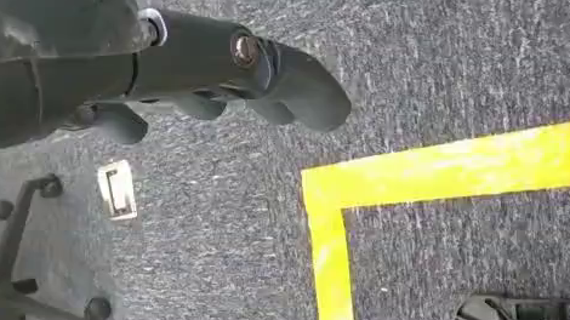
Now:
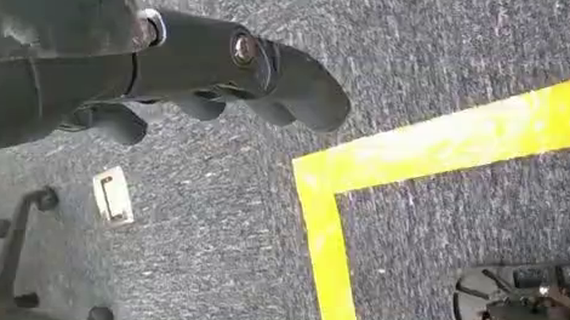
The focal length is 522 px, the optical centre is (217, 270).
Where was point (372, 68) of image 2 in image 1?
[389, 86]
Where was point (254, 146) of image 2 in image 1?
[263, 152]
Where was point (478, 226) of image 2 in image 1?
[484, 254]
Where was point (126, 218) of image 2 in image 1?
[130, 212]
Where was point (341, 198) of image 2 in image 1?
[348, 213]
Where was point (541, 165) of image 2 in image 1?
[552, 200]
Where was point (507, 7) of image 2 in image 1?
[530, 39]
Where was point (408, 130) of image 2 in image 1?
[420, 152]
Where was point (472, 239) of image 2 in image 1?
[477, 266]
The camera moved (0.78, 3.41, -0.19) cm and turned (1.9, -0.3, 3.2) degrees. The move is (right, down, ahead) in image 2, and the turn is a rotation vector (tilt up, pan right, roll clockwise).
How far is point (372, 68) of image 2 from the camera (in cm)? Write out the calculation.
Match in image 1: (389, 86)
Lens distortion: small
With the camera's turn undone = (389, 86) rotated by (-1.9, 0.3, -3.2) degrees = (380, 96)
Shift in y = 96 − 68 = 28 px
Pixels from centre = 96 − 270 = -174 px
Depth = (focal length × move down − pixels from centre × move ahead) ÷ shift = (522 × 3.41 − (-174) × (-0.19)) ÷ 28 = (1780.02 − 33.06) ÷ 28 = 1746.96 ÷ 28 = 62.4 cm
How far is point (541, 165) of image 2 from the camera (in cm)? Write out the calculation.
Match in image 1: (552, 200)
Lens distortion: small
With the camera's turn undone = (552, 200) rotated by (-1.9, 0.3, -3.2) degrees = (550, 199)
Shift in y = 199 − 165 = 34 px
Pixels from centre = 199 − 270 = -71 px
Depth = (focal length × move down − pixels from centre × move ahead) ÷ shift = (522 × 3.41 − (-71) × (-0.19)) ÷ 34 = (1780.02 − 13.49) ÷ 34 = 1766.53 ÷ 34 = 52.0 cm
